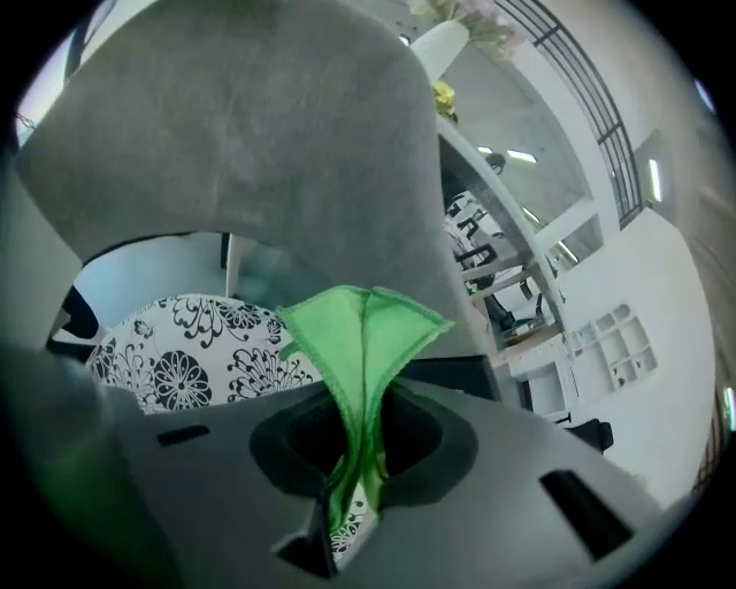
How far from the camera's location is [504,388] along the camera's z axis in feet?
4.935

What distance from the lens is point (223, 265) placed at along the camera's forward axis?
2.014 feet

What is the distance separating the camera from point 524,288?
1.636 meters

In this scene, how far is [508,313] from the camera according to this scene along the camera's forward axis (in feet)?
6.994

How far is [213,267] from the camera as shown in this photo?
23.18 inches
